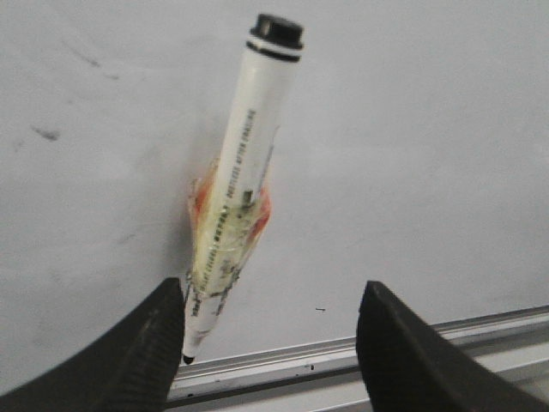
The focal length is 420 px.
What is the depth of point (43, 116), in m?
0.126
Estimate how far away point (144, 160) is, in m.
0.143
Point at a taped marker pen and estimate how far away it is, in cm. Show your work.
Position in the image: (229, 216)
Edge pixels: (211, 184), (261, 196)
Size in pixels = sqrt((261 - 211)**2 + (196 - 184)**2) = 51 px
Physical size ~ 1.7 cm
Distance from the camera = focal length * physical size / size in pixels = 420 * 1.7 / 51 = 14.0 cm
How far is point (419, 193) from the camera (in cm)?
18.7
